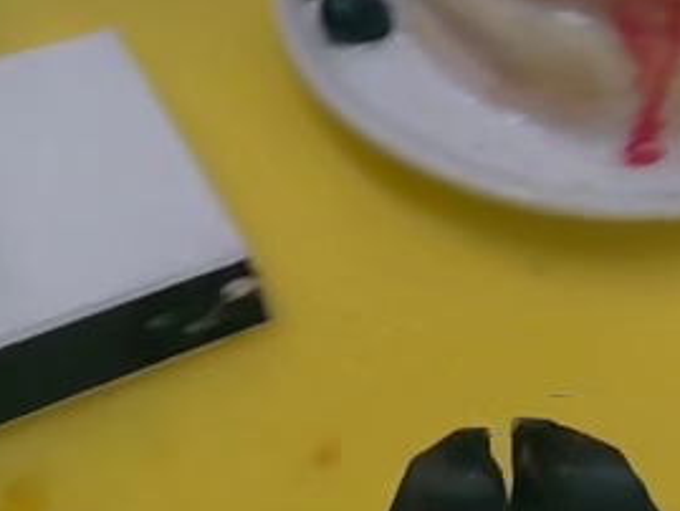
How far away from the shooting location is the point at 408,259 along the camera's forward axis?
0.569 ft

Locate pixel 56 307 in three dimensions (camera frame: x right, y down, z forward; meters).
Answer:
(-0.043, 0.008, 0.155)

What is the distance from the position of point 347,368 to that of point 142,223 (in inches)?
1.62

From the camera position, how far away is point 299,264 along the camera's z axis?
17.2 centimetres

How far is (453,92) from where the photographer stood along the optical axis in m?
0.181

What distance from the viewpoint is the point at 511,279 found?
172 millimetres

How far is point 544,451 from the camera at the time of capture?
82 mm

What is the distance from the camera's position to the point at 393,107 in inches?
7.14

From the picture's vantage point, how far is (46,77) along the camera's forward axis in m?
0.187

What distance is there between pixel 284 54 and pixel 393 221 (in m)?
0.050

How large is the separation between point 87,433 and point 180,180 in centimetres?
4.6

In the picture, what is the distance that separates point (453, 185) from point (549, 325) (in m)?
0.036

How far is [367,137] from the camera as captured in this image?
0.181 m

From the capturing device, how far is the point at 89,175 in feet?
0.566

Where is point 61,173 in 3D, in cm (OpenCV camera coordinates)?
(-4.6, -1.3, 17.3)

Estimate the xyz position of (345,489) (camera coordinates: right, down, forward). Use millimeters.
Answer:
(1, 34, 142)
